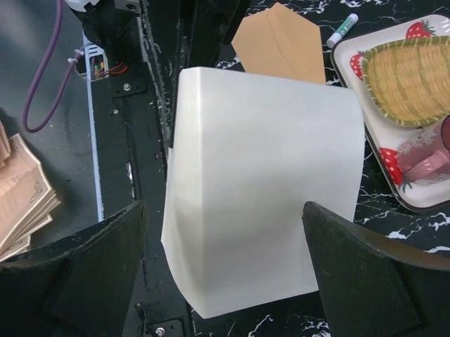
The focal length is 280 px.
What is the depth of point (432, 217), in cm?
45.9
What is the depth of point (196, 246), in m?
0.142
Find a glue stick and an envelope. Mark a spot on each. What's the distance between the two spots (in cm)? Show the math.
Glue stick: at (350, 21), depth ≈ 54.4 cm
Envelope: at (275, 42), depth ≈ 55.7 cm
Offset in the image plane ≈ 15.2 cm
Depth offset = 55.7 - 54.4 = 1.3 cm
Straight-line distance = √(offset in the image plane² + depth offset²) = √(15.2² + 1.3²) = 15.3 cm
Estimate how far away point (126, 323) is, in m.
0.432
